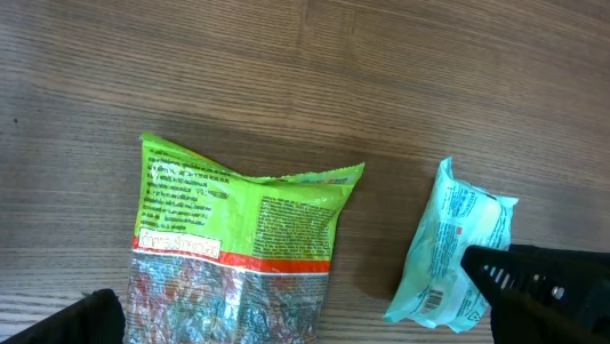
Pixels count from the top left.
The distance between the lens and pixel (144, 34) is 240 millimetres.
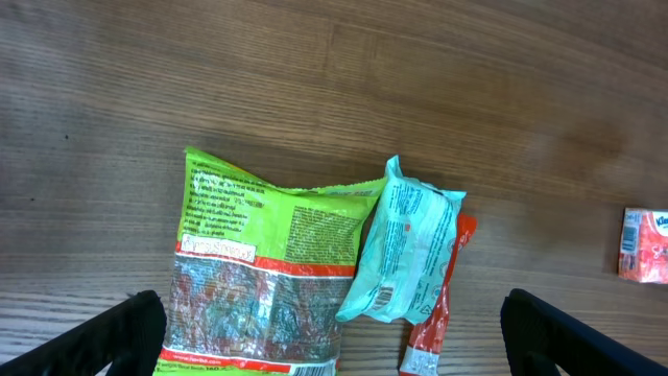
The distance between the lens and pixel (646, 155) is 362 millimetres.
